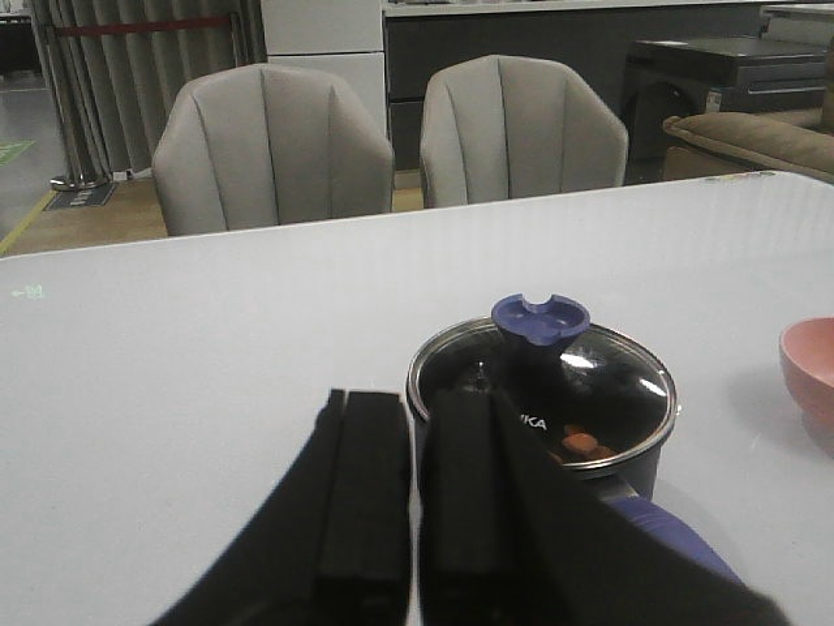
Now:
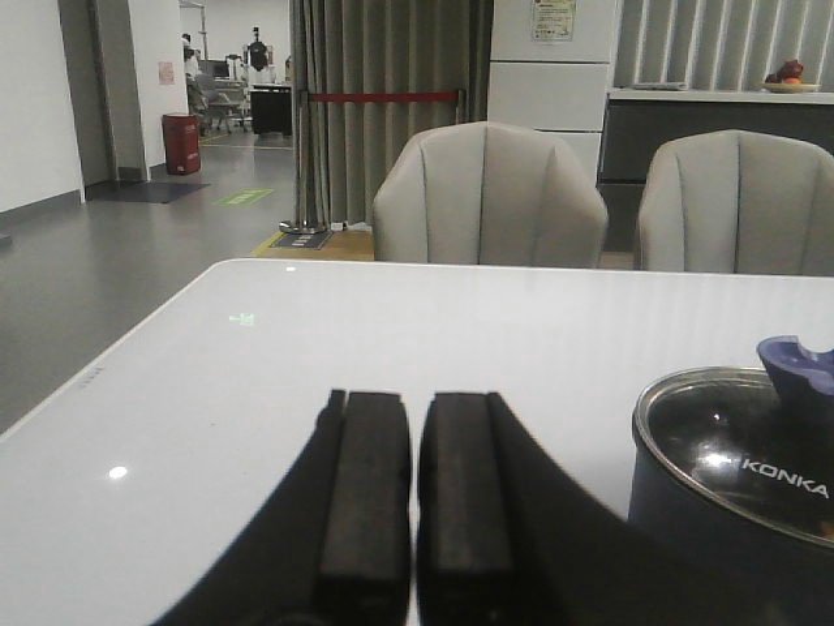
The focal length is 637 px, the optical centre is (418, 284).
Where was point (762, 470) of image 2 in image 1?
hidden
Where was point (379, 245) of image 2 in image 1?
[168, 209]
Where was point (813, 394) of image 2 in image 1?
[531, 346]
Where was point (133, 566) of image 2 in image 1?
out of view
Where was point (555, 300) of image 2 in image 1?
[349, 254]
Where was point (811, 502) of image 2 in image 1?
[534, 435]
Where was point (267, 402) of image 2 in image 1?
[65, 423]
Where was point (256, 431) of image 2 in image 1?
[58, 458]
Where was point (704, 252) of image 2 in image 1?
[482, 174]
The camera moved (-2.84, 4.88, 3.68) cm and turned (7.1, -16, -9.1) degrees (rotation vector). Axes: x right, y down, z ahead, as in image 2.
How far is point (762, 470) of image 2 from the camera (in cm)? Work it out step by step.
In image 1: hidden, so can't triangulate
Depth ≈ 30.0 cm
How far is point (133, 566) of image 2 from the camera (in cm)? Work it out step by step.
In image 1: out of view, so can't triangulate
Depth ≈ 36.7 cm
